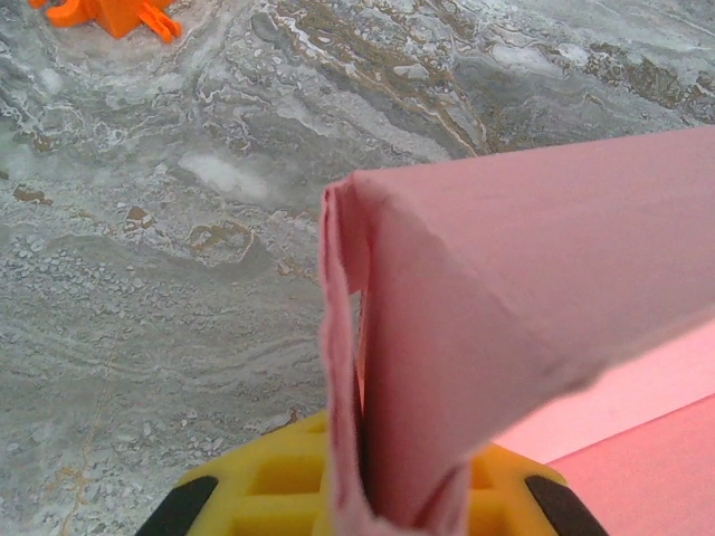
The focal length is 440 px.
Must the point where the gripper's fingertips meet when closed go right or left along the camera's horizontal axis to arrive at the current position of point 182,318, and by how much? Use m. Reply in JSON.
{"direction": "left", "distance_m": 0.062}

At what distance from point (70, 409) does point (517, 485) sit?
0.135 m

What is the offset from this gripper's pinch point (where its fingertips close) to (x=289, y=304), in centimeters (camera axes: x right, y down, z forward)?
(-2.8, -2.2, 6.5)

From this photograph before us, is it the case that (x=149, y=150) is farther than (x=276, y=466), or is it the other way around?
(x=149, y=150)

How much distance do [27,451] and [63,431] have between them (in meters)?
0.010

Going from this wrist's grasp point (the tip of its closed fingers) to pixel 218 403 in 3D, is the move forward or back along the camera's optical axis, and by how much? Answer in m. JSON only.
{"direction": "forward", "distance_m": 0.051}

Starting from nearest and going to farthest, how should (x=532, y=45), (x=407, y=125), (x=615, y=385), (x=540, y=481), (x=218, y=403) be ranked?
(x=540, y=481), (x=615, y=385), (x=218, y=403), (x=407, y=125), (x=532, y=45)

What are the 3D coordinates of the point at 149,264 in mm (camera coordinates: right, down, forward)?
(-74, -2, 150)

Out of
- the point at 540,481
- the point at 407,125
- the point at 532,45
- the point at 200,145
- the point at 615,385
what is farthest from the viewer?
the point at 532,45

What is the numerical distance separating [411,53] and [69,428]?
19.7 centimetres

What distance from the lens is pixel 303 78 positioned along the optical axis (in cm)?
18.3

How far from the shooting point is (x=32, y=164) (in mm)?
149

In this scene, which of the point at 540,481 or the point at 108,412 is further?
the point at 108,412

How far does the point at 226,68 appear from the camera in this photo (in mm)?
176

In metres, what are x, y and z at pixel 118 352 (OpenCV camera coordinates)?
(-0.079, 0.027, 0.141)

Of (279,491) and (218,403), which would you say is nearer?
(279,491)

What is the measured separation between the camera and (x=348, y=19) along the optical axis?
196 mm

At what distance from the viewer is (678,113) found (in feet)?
0.763

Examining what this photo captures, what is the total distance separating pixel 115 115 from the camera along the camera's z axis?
160 mm

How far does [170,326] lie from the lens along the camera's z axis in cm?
14.7

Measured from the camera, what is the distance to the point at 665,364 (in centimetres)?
12.2

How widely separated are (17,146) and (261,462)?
0.494ft

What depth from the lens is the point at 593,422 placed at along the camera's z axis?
5.02 inches

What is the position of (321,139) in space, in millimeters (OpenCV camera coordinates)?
(-17, -53, 178)

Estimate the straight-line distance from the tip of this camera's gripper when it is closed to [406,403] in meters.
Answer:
0.031

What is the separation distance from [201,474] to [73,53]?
0.171m

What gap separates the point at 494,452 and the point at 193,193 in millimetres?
136
